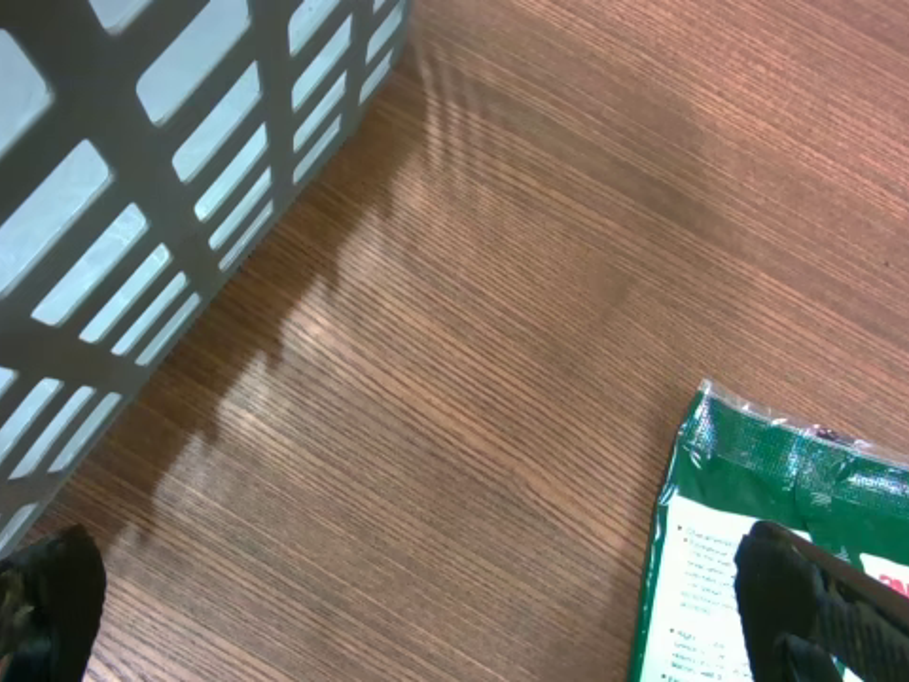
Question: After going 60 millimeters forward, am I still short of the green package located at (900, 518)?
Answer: yes

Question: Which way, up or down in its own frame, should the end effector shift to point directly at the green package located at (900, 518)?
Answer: down

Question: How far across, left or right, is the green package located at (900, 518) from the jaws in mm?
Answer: 186 millimeters to the right

